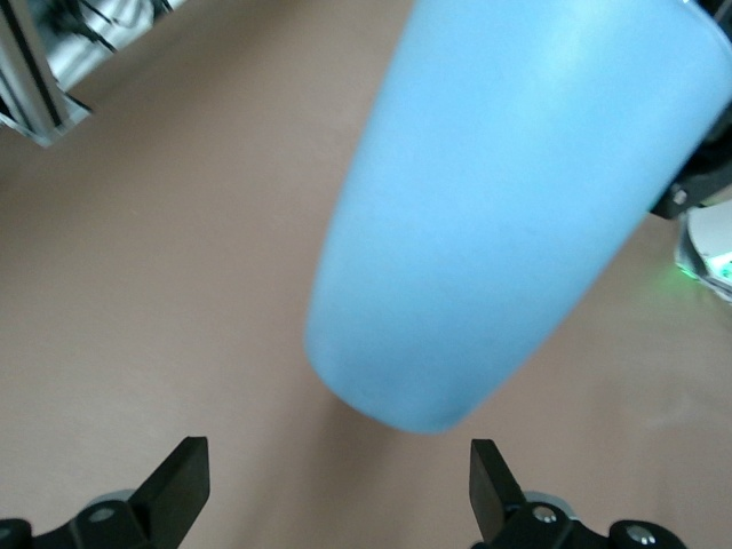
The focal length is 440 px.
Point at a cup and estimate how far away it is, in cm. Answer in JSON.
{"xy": [502, 206], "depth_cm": 17.2}
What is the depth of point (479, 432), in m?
0.551
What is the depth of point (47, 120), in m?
0.473
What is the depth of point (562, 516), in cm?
10.3
